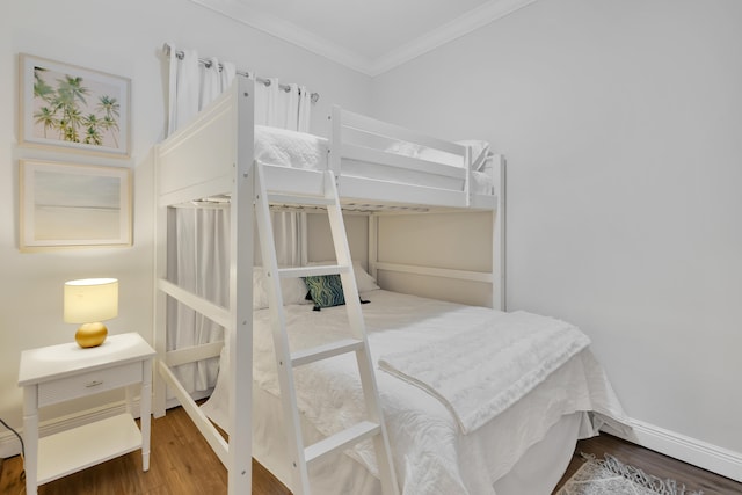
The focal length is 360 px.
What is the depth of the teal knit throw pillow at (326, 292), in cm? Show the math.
Edges: (305, 296), (343, 289)
Actual size: about 28.2 cm
Apparent size = sqrt((343 - 305)^2 + (296 - 289)^2) = 39 px
Distance = focal length * actual size / apparent size = 360 * 28.2 / 39 = 260.3 cm
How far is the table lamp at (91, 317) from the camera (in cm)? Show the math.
Edges: (91, 278), (91, 348)
Actual size: about 34.8 cm
Apparent size = 348 - 278 = 70 px
Distance = focal length * actual size / apparent size = 360 * 34.8 / 70 = 179.0 cm
